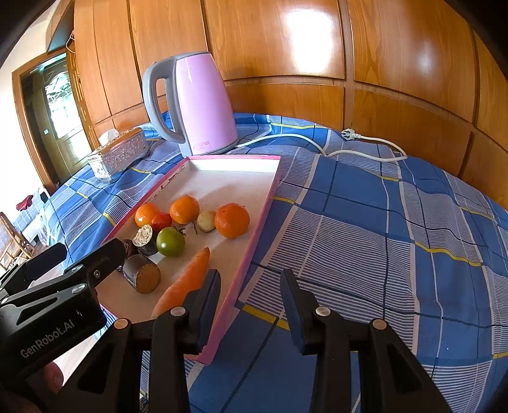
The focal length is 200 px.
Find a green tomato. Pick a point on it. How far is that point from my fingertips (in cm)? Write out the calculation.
Where the fingertips would meet: pixel (251, 275), depth ~ 12.9 cm
Green tomato: pixel (170, 241), depth ~ 19.9 cm
Ahead = object depth - fingertip depth = 19.9 - 12.9 = 7.0 cm
Right of the fingertips ~ -8.7 cm
Down from the fingertips ~ -1.5 cm
Total distance = sqrt(ahead**2 + right**2 + down**2) = sqrt(7.0**2 + (-8.7)**2 + (-1.5)**2) = 11.3 cm
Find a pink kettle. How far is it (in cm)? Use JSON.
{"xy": [197, 105], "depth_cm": 33.0}
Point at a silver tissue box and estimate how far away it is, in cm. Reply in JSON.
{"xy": [118, 152], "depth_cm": 42.3}
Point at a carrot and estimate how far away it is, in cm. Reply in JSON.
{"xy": [187, 282], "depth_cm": 15.9}
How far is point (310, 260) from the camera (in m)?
0.196
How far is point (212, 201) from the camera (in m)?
0.284
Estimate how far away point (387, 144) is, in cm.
36.2
